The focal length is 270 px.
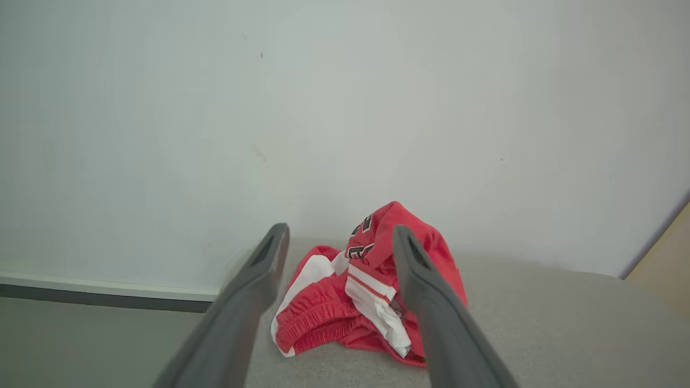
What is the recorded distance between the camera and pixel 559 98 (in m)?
0.529

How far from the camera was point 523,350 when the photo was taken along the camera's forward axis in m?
0.299

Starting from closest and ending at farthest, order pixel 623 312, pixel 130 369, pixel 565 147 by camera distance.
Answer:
pixel 623 312
pixel 130 369
pixel 565 147

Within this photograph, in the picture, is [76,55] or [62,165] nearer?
[76,55]

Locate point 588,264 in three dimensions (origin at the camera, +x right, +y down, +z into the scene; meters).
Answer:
(0.823, 0.166, 0.839)

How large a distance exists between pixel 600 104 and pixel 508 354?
62.3 centimetres

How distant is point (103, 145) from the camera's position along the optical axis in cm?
43.2

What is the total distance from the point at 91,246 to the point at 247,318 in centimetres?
66.0

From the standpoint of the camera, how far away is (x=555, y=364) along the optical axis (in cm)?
28.9

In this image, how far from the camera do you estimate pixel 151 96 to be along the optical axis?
41.2 cm

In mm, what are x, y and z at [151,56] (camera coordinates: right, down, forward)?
(-295, -244, 386)

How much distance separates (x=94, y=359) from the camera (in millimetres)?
480

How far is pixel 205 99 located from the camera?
429mm

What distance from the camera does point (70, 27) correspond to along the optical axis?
347 mm

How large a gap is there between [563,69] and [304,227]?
0.624 meters

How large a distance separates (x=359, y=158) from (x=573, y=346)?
0.440 metres

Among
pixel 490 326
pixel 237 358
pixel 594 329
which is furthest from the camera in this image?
pixel 594 329

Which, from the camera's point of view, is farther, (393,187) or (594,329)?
(393,187)

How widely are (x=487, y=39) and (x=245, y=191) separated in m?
0.530

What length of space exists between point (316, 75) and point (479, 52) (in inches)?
11.82

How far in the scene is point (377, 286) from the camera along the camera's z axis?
0.731ft

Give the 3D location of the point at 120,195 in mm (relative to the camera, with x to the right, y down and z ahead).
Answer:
(-419, -36, 476)
